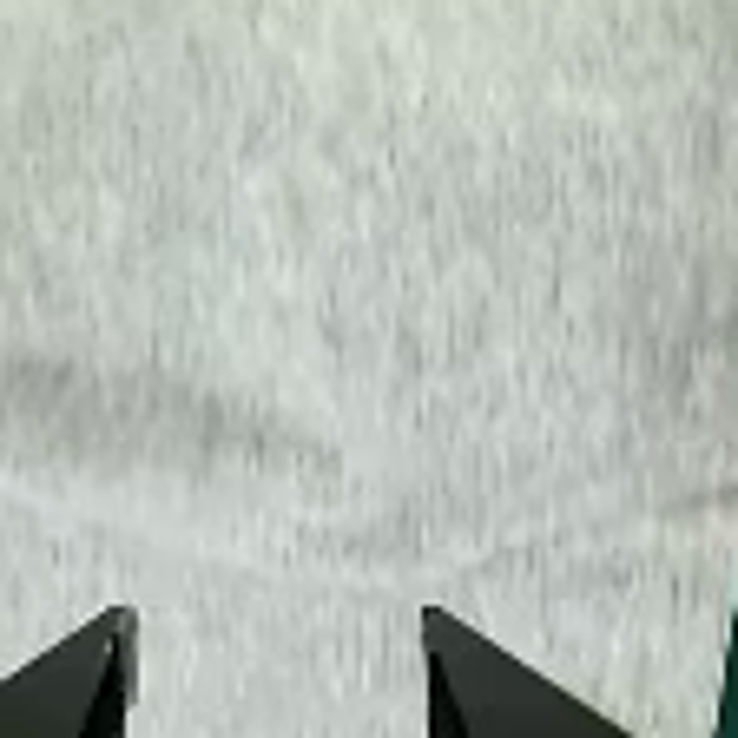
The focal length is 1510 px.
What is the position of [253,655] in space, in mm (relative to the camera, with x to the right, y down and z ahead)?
(-22, 55, 285)

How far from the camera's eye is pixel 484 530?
0.269 metres

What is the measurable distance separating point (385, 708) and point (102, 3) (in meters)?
0.138

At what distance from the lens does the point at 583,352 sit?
10.03 inches

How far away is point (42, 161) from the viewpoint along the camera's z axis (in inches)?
10.30

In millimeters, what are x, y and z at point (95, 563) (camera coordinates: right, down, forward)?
(-52, 37, 284)

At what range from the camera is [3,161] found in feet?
0.862

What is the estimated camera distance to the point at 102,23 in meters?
0.252

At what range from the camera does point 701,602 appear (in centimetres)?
26.8

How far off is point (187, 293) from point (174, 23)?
46 millimetres

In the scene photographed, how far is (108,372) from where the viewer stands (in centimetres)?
27.1

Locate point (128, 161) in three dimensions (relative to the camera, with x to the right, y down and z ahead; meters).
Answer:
(-0.041, -0.036, 0.259)

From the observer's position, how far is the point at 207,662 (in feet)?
0.941

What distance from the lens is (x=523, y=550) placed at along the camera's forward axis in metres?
0.269

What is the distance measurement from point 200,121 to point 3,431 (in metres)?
0.071
